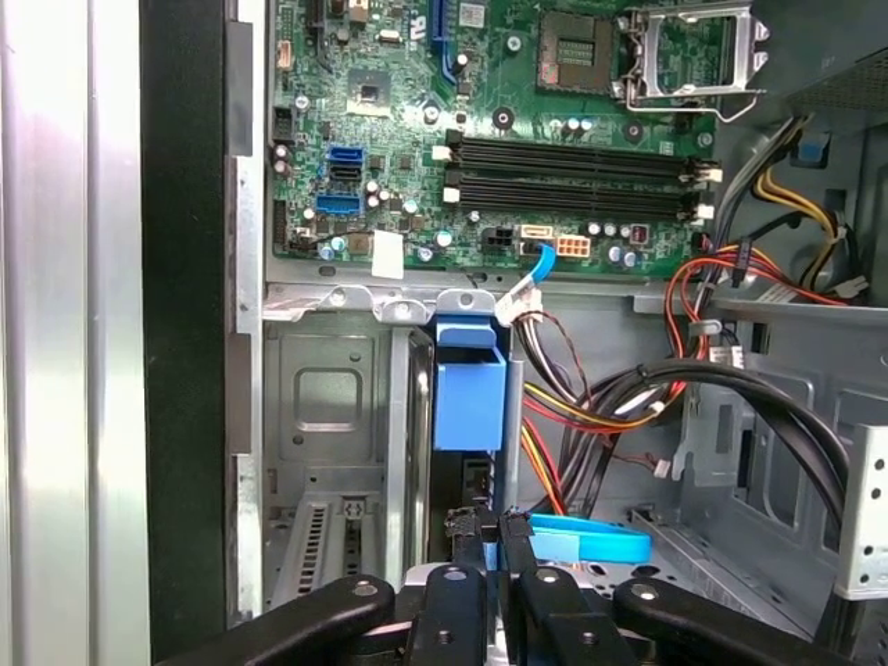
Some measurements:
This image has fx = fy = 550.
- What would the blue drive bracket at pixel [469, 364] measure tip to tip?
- About 41 mm.
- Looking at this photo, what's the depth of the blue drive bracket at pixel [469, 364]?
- About 163 mm.
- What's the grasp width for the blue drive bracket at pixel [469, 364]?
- About 21 mm.
